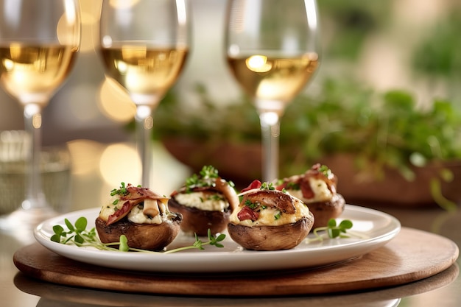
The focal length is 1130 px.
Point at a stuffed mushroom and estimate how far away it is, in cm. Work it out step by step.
Pixel: (269, 219)
Edges: (230, 216), (313, 222)
Size in pixels = √((313 - 230)² + (222 - 216)²) = 83 px
True size ≈ 5.5 cm
Depth = focal length · true size / size in pixels = 1130 · 5.5 / 83 = 74.9 cm
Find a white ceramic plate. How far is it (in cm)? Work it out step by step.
Pixel: (231, 252)
Edges: (40, 243), (396, 234)
Size in pixels = √((396 - 40)² + (243 - 234)²) = 356 px
True size ≈ 22.5 cm
Depth = focal length · true size / size in pixels = 1130 · 22.5 / 356 = 71.4 cm
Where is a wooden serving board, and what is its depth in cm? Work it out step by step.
Pixel: (322, 279)
Edges: (24, 272), (455, 260)
Size in pixels = √((455 - 24)² + (272 - 260)²) = 431 px
True size ≈ 27.5 cm
Depth = focal length · true size / size in pixels = 1130 · 27.5 / 431 = 72.1 cm
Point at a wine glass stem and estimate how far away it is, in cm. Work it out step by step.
Pixel: (33, 159)
Edges: (32, 103), (34, 208)
Size in pixels = √((34 - 32)² + (208 - 103)²) = 105 px
True size ≈ 9.6 cm
Depth = focal length · true size / size in pixels = 1130 · 9.6 / 105 = 103.3 cm
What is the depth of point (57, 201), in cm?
107.0
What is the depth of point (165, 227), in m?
0.751
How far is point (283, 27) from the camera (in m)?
1.004
